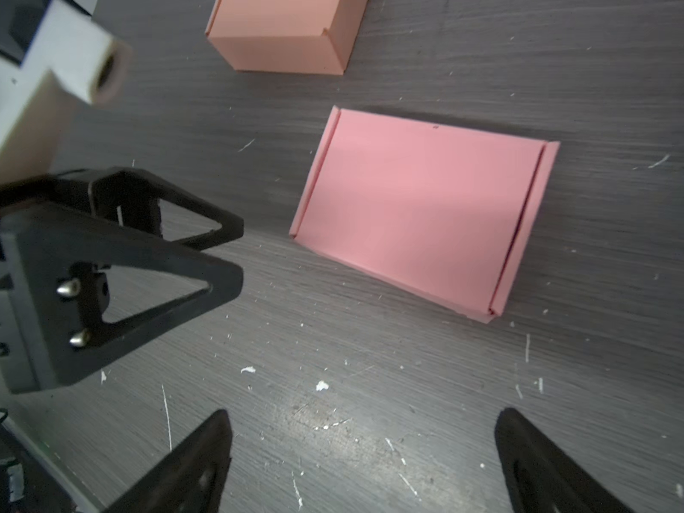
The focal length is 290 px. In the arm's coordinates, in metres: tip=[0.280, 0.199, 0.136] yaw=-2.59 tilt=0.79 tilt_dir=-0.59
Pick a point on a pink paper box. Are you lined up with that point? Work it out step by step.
Pink paper box: at (423, 196)
Going straight down, the gripper lands at: (430, 373)
Offset right in the image ≈ 0.009 m (as if seen from straight overhead; perspective puts the point's pixel left of the landing spot)
Offset up in the image ≈ 0.107 m
Image right, in the arm's axes = (cos(yaw), sin(yaw)) = (cos(-2.59), sin(-2.59)) = (-0.852, -0.524)
Image up, in the arm's axes = (-sin(yaw), cos(yaw)) = (0.524, -0.852)
Move = offset right × image right + offset up × image up = 0.009 × (-0.852, -0.524) + 0.107 × (0.524, -0.852) = (0.048, -0.096) m
Target = tip + move = (0.280, 0.199) + (0.048, -0.096) = (0.328, 0.103) m
Distance to move = √(0.048² + (-0.096)²) = 0.107 m
Lined up (within 0.02 m)? 0.107 ≥ 0.02, so no
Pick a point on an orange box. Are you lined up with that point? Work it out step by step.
Orange box: at (288, 36)
Going straight down, the gripper lands at: (430, 373)
Offset right in the image ≈ -0.100 m
Offset up in the image ≈ 0.268 m
Image right, in the arm's axes = (cos(yaw), sin(yaw)) = (cos(-2.59), sin(-2.59)) = (-0.852, -0.524)
Image up, in the arm's axes = (-sin(yaw), cos(yaw)) = (0.524, -0.852)
Move = offset right × image right + offset up × image up = -0.100 × (-0.852, -0.524) + 0.268 × (0.524, -0.852) = (0.226, -0.176) m
Target = tip + move = (0.280, 0.199) + (0.226, -0.176) = (0.506, 0.023) m
Distance to move = √(0.226² + (-0.176)²) = 0.286 m
Lined up (within 0.02 m)? 0.286 ≥ 0.02, so no
